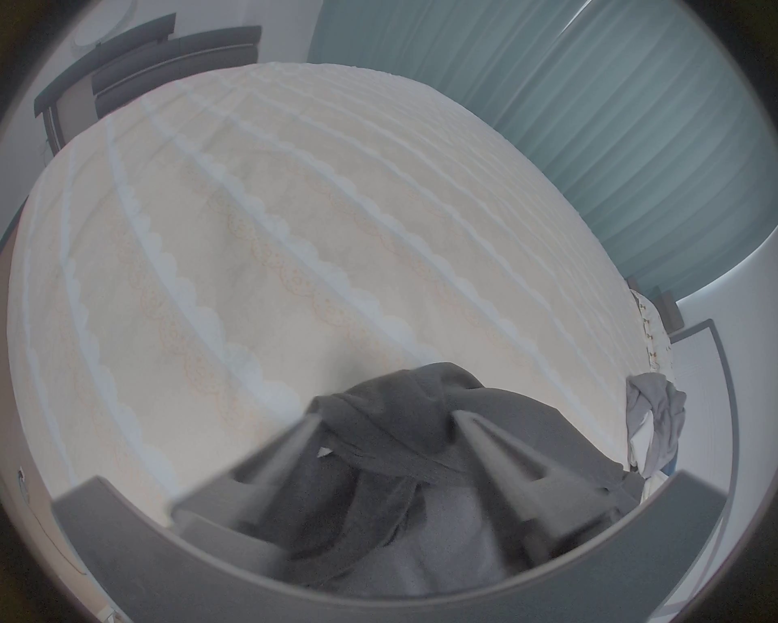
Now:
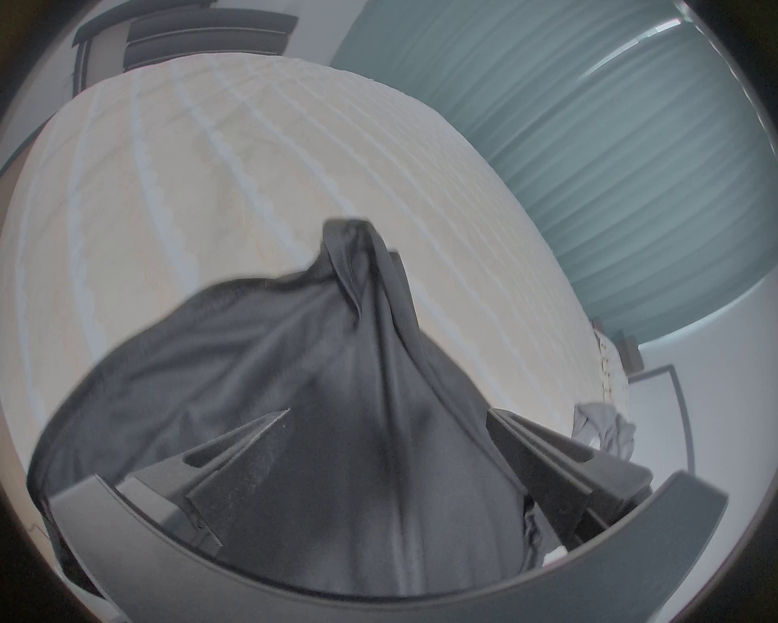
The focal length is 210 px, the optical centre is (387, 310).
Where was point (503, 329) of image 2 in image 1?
[555, 313]
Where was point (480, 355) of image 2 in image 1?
[539, 349]
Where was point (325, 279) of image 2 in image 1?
moved
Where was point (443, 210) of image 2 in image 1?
[470, 190]
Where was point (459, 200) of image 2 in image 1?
[482, 176]
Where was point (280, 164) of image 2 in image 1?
[285, 175]
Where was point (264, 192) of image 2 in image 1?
[274, 210]
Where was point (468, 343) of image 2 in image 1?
[526, 339]
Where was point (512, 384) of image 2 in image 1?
[571, 372]
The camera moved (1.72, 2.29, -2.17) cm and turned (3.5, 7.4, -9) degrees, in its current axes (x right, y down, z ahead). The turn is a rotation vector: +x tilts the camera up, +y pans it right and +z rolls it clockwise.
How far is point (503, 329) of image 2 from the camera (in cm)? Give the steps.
In image 1: (555, 313)
Lens distortion: too large to triangulate
Depth ~ 26.8 cm
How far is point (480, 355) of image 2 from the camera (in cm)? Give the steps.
In image 1: (539, 349)
Lens distortion: too large to triangulate
Depth ~ 21.9 cm
